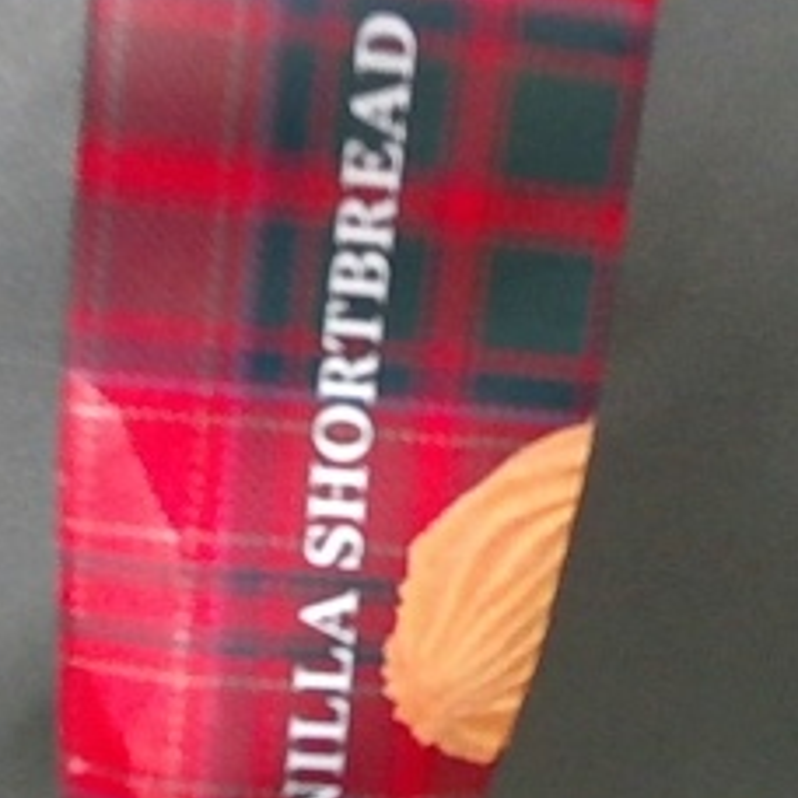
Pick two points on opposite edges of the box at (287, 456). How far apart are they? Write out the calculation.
Actual span ≈ 4.1 cm
Edges: (60, 438), (580, 481)
Span in pixels = sqrt((580 - 60)^2 + (481 - 438)^2) = 522 px
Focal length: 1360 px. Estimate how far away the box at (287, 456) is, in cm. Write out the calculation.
Distance = focal length * actual span / span in pixels = 1360 * 4.1 / 522 = 10.7 cm
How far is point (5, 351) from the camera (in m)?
0.19
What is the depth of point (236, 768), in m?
0.11
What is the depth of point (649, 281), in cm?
19.8
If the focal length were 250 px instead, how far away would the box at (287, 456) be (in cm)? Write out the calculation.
Distance = focal length * actual span / span in pixels = 250 * 4.1 / 522 = 2.0 cm
